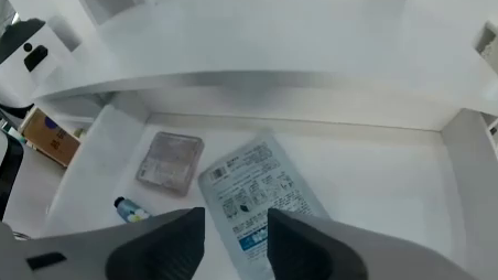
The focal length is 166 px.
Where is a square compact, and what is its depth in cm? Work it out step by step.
Position in the image: (170, 163)
Edges: (160, 189), (178, 135)
Size in the image = √((178 − 160)² + (189 − 135)²) = 57 px
True size ≈ 8.2 cm
Distance = focal length × true size ÷ size in the image = 166 × 8.2 ÷ 57 = 23.9 cm
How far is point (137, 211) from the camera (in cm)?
18.4
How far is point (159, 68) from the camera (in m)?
0.148
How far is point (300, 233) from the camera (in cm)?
7.1
